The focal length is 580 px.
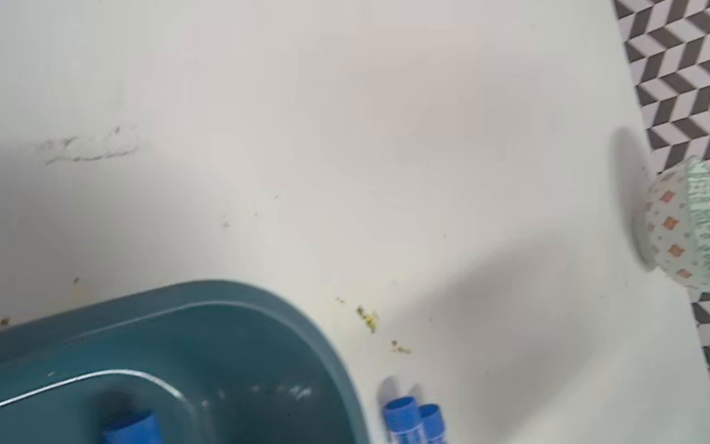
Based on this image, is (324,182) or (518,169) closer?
(324,182)

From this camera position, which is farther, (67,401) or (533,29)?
(533,29)

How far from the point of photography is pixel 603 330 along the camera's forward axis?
1.531 ft

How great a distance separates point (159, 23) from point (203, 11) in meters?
0.023

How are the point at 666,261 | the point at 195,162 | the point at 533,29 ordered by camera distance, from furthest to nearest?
the point at 666,261, the point at 533,29, the point at 195,162

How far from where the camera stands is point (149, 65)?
0.208 meters

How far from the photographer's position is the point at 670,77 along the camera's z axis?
66.5 centimetres

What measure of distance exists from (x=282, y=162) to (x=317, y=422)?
0.374ft

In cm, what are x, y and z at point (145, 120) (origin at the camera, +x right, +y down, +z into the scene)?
(-7.6, -3.4, 20.3)

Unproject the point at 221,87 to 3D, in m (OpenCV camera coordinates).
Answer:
(-0.055, -0.052, 0.231)

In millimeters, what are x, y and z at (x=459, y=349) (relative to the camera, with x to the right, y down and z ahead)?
(56, 64, 323)

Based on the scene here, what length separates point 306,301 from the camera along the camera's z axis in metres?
0.246

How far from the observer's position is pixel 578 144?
49.7cm

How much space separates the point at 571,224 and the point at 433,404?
9.03 inches

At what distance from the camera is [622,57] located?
626 millimetres

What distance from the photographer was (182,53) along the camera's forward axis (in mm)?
219

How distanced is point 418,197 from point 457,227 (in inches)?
1.46

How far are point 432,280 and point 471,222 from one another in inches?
2.24

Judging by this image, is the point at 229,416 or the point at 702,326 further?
the point at 702,326

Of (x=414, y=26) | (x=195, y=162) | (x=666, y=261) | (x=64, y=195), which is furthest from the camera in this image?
(x=666, y=261)

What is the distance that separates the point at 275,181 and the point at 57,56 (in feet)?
0.319

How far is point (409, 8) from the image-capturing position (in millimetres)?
344

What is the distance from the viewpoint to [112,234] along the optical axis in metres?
0.187
